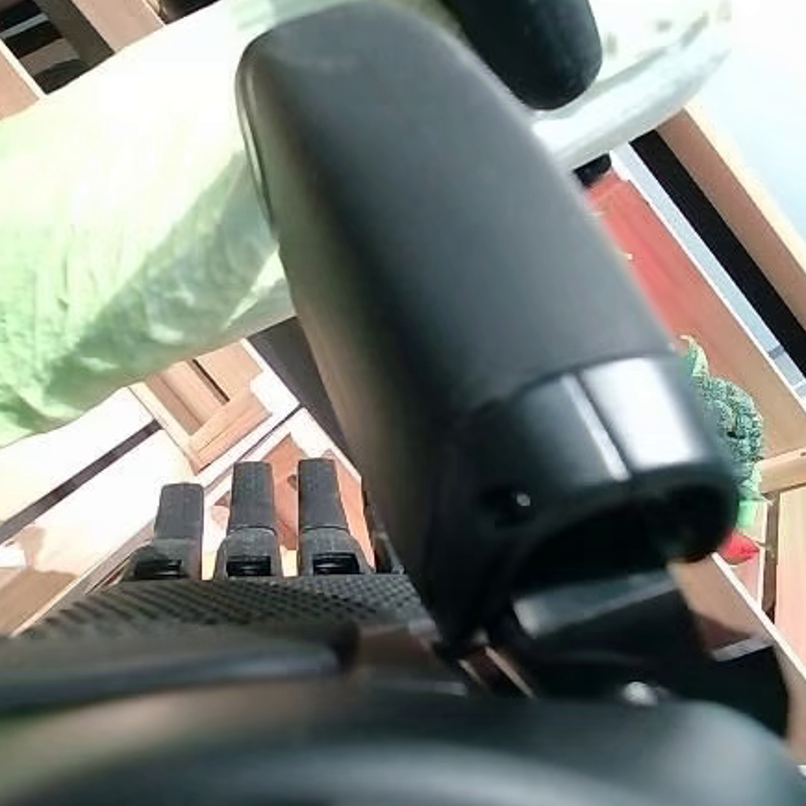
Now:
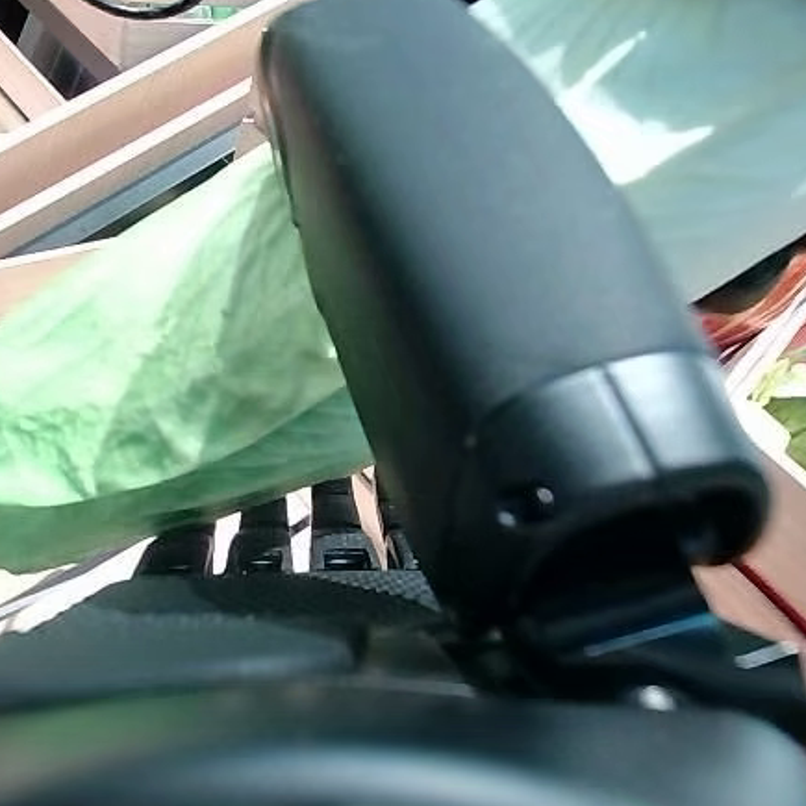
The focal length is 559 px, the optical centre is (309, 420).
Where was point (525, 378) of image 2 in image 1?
moved
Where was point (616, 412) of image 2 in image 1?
moved
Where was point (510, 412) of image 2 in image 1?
on the gripper
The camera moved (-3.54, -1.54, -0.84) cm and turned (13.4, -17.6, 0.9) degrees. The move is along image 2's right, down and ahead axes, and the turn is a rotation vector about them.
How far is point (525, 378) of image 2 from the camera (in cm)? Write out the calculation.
In image 1: it moved, so can't triangulate
Depth by eye ≈ 5.2 cm
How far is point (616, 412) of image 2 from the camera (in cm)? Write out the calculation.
In image 1: it moved, so can't triangulate
Depth by eye ≈ 4.9 cm
